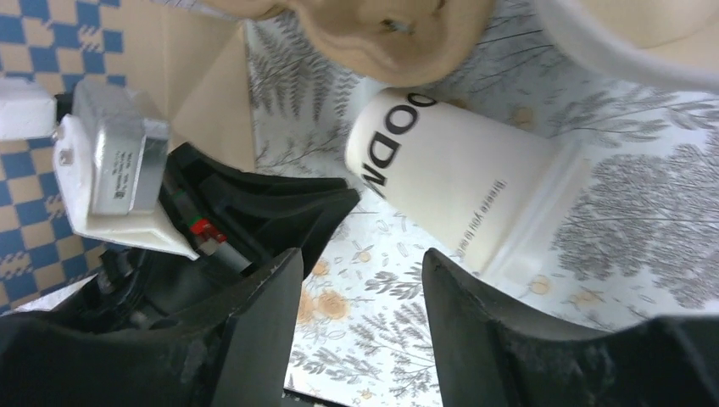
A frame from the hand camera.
Is the cup near 458,191 beyond where the jaws end up after a 2 cm advance along their pointing direction? Answer yes or no.
yes
The cup near 458,191: left or right of the hand?
right
